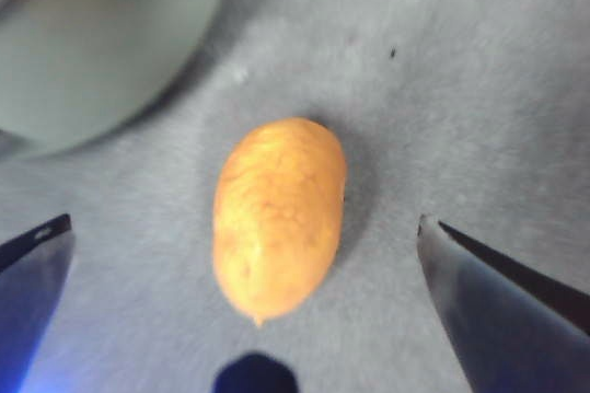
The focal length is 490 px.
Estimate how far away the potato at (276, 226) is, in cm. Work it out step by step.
True size ≈ 8.8 cm
Edge pixels: (269, 318), (285, 119)
Apparent size = sqrt((285 - 269)^2 + (318 - 119)^2) = 200 px
Depth = focal length * true size / apparent size = 490 * 8.8 / 200 = 21.6 cm
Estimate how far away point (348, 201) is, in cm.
26.0
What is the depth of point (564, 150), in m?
0.243
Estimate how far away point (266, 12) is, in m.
0.297
